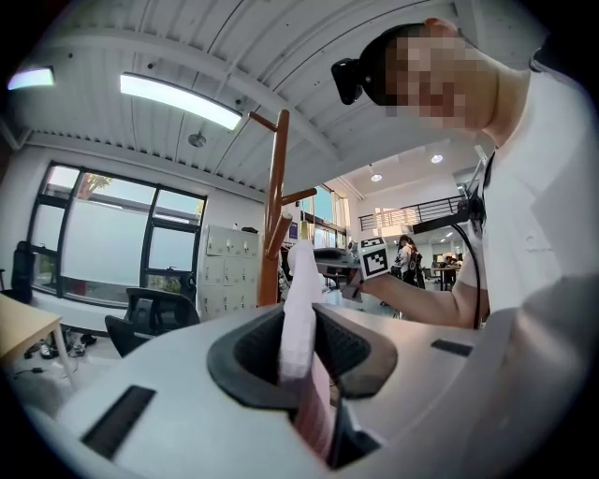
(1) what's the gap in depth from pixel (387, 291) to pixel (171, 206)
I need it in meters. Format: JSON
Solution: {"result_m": 1.9}
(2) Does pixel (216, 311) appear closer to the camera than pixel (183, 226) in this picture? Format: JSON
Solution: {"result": true}
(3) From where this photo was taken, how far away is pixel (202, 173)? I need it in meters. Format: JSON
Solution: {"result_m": 2.2}
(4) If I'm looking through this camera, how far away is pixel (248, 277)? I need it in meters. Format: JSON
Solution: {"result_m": 2.4}
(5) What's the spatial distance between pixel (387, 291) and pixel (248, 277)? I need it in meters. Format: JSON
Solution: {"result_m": 2.4}
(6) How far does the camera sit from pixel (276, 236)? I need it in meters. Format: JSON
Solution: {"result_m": 0.2}
